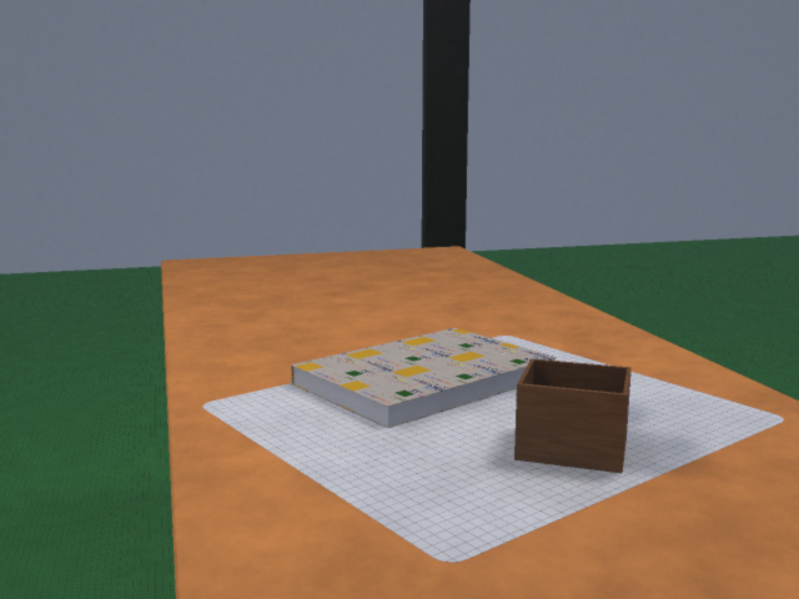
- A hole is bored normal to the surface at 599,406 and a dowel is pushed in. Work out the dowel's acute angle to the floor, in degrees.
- 0°
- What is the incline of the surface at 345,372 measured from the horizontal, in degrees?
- 0°
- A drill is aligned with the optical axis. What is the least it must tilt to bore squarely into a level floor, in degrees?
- 77°
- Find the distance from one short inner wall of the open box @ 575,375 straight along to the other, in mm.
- 82 millimetres
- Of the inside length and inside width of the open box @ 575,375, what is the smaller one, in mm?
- 70 millimetres
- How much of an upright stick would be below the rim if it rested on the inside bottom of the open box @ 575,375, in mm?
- 64 millimetres
